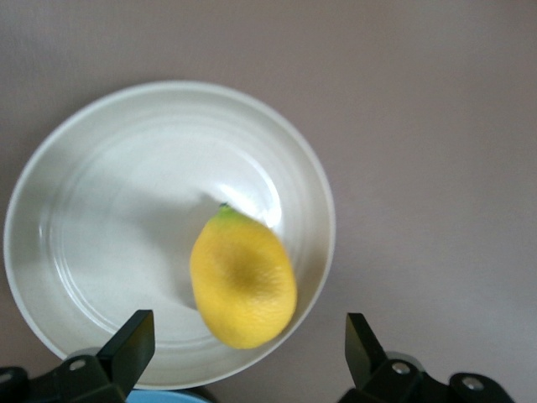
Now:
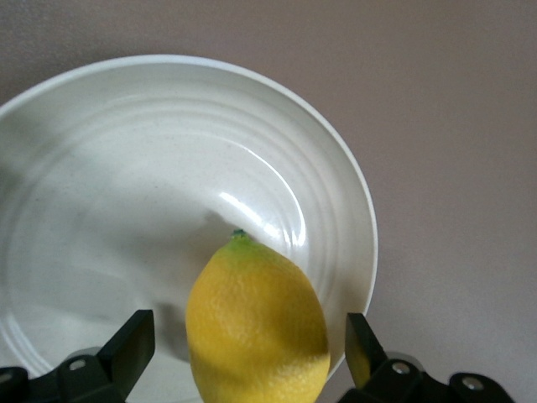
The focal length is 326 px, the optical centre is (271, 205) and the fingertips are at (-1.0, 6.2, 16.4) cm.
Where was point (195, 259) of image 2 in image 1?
[195, 227]
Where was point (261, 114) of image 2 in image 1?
[236, 119]
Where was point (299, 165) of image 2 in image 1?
[270, 155]
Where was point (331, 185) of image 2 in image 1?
[294, 169]
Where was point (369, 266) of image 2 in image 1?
[328, 229]
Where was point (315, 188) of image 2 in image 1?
[283, 172]
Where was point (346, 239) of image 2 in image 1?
[310, 209]
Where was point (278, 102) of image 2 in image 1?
[248, 109]
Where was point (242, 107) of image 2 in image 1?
[222, 114]
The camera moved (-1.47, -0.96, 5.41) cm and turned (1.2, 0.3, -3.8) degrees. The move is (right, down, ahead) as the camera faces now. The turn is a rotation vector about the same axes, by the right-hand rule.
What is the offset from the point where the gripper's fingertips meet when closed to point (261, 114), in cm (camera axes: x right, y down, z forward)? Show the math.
Same point in image 1: (236, 119)
Lens distortion: small
With the camera's turn undone = (236, 119) rotated by (-1.2, -0.3, 3.8) degrees = (240, 124)
Disparity in x = 240 - 261 = -21 px
Pixels from centre = 240 - 271 = -31 px
Depth = (focal length · move right - pixels from centre · move ahead) / disparity = (326 · (-1.47) - (-31) · 5.41) / (-21) = (-479.22 - (-167.71)) / (-21) = -311.51 / (-21) = 14.8 cm
Right of the camera = (x - centre x) · depth / focal length = (261 - 271) · 14.8 / 326 = -0.5 cm
Down from the camera = (y - centre y) · depth / focal length = (114 - 205) · 14.8 / 326 = -4.1 cm
From the fingertips = (right, down, depth) - fingertips = (-0.5, -4.1, 14.8) - (-1.0, 6.2, 16.4) = (0.5, -10.3, -1.6) cm
Between the fingers? no
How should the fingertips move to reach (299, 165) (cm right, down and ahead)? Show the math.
Same point in image 1: (270, 155)
Lens distortion: small
With the camera's turn undone = (270, 155) rotated by (-1.2, -0.3, 3.8) degrees = (271, 162)
Disparity in x = 271 - 299 = -28 px
Pixels from centre = 271 - 271 = 0 px
Depth = (focal length · move right - pixels from centre · move ahead) / disparity = (326 · (-1.47) - 0 · 5.41) / (-28) = (-479.22 - 0) / (-28) = -479.22 / (-28) = 17.1 cm
Right of the camera = (x - centre x) · depth / focal length = (299 - 271) · 17.1 / 326 = 1.5 cm
Down from the camera = (y - centre y) · depth / focal length = (165 - 205) · 17.1 / 326 = -2.1 cm
From the fingertips = (right, down, depth) - fingertips = (1.5, -2.1, 17.1) - (-1.0, 6.2, 16.4) = (2.5, -8.3, 0.7) cm
Between the fingers? no
